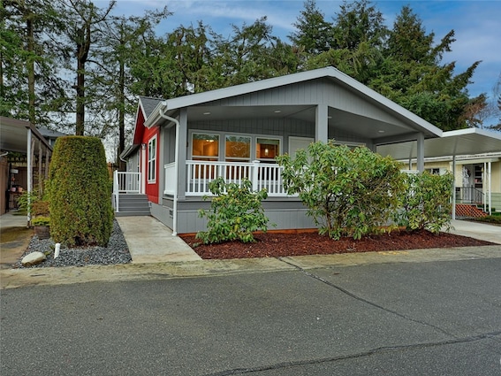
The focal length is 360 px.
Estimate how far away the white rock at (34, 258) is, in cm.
563.7
